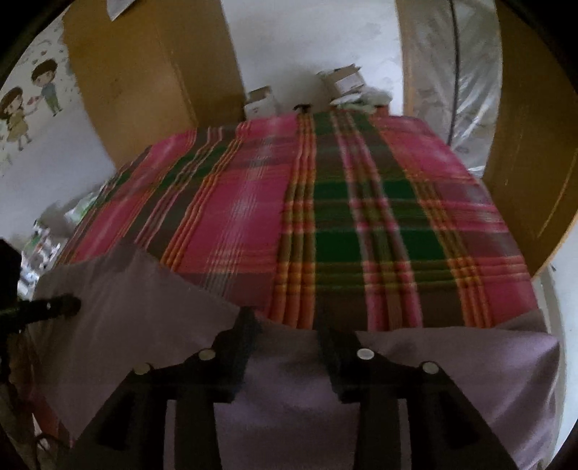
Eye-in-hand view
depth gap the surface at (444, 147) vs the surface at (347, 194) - 4.9 cm
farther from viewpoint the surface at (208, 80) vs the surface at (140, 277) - The surface at (208, 80)
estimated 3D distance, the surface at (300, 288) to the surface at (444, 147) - 34.3 cm
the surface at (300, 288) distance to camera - 16.2 cm
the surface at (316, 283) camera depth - 16.2 cm
